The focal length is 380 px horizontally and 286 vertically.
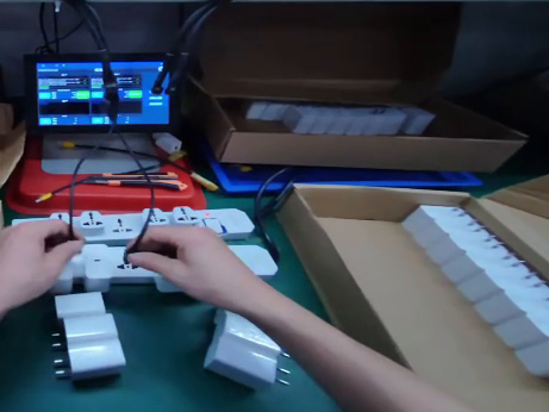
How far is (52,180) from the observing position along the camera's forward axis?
586 millimetres

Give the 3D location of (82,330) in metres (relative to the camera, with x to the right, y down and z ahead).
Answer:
(-0.196, 0.191, 0.433)

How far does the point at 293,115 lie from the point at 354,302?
46.3 cm

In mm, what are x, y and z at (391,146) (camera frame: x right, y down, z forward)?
(174, -134, 785)

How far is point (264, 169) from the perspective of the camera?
818 mm

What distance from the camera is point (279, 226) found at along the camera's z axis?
71.6 centimetres

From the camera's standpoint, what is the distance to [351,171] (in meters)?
0.837

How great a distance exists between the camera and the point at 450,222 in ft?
2.591

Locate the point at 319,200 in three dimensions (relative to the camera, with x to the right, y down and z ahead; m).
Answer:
(0.062, -0.014, 0.717)

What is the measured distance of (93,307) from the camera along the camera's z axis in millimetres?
457

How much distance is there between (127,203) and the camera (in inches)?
24.17

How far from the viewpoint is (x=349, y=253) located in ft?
2.745

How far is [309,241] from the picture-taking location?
0.661m
